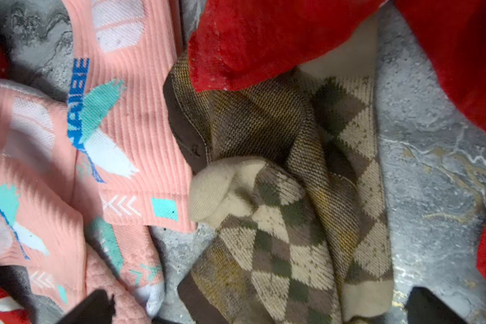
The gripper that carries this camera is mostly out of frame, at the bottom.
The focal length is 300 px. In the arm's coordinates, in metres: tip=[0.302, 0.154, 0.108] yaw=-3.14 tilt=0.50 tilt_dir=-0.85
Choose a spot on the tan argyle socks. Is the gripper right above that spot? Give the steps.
Tan argyle socks: at (279, 244)
Spot straight below the gripper: (306, 235)
Offset right in the image ≈ -0.017 m
Offset up in the image ≈ -0.011 m
Image right, in the arm's axes = (cos(yaw), sin(yaw)) = (cos(-3.14), sin(-3.14)) = (-1.000, -0.002)
Image up, in the arm's axes = (-sin(yaw), cos(yaw)) = (0.002, -1.000)
Move = offset right × image right + offset up × image up = -0.017 × (-1.000, -0.002) + (-0.011) × (0.002, -1.000) = (0.017, 0.011) m
New position = tip + move = (0.302, 0.154) + (0.017, 0.011) = (0.319, 0.165) m
Length of the move = √(0.017² + 0.011²) = 0.02025 m
Lined up (within 0.02 m)? 0.02025 ≥ 0.02, so no
